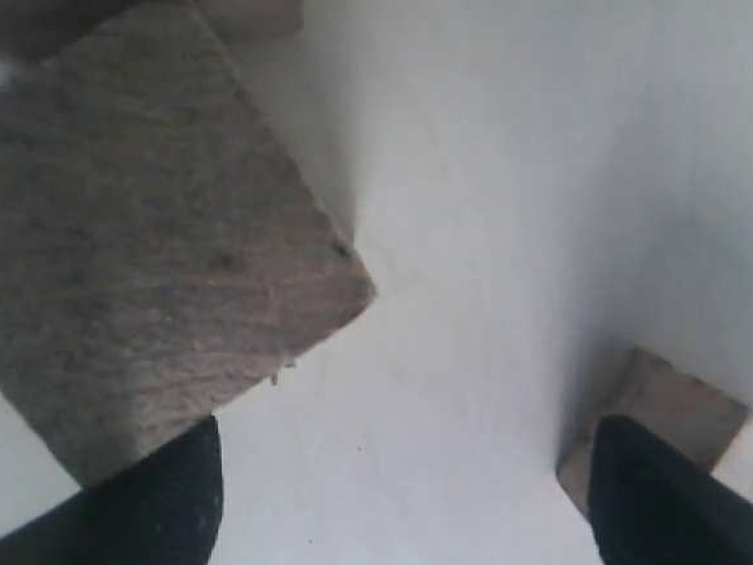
- lateral delta fingertips to the smallest cube at column 693, row 421
- 58 millimetres to the right.
- How much approach distance remains between the fingertips and the smallest cube at column 693, row 421?
- 7 millimetres.
- wrist camera vertical offset from the gripper axis to the smallest cube at column 693, row 421
- 2 millimetres up.
